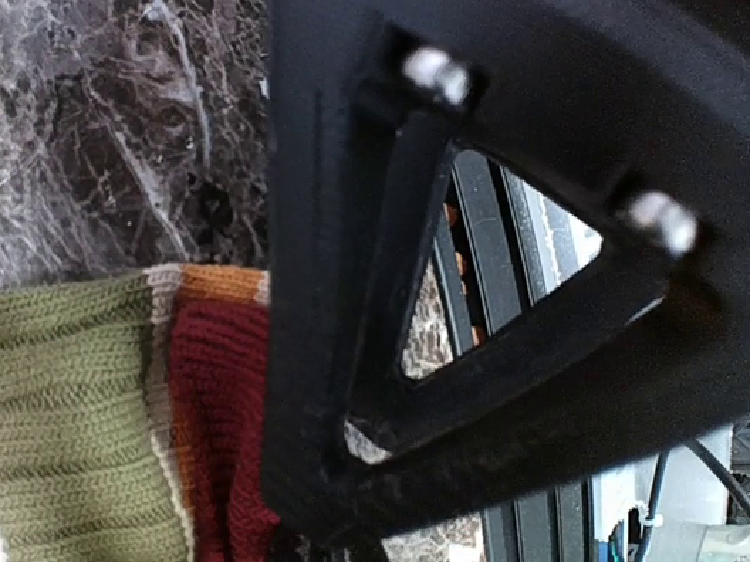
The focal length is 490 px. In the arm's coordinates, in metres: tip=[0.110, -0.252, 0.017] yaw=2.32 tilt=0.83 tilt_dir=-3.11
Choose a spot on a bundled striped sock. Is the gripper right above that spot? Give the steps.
Bundled striped sock: pixel (24, 467)
Going straight down, the gripper lands at: (303, 496)
Error right in the image ≈ -0.059 m
Error up in the image ≈ 0.015 m
Image right, in the arm's axes = (cos(yaw), sin(yaw)) = (cos(2.32), sin(2.32)) = (-0.681, 0.732)
Image up, in the arm's axes = (-sin(yaw), cos(yaw)) = (-0.732, -0.681)
Move = error right × image right + error up × image up = -0.059 × (-0.681, 0.732) + 0.015 × (-0.732, -0.681) = (0.029, -0.053) m
Target = tip + move = (0.110, -0.252) + (0.029, -0.053) = (0.139, -0.305) m
Length of the move = √(0.029² + (-0.053)²) = 0.060 m
Lined up (within 0.02 m)? 0.060 ≥ 0.02, so no
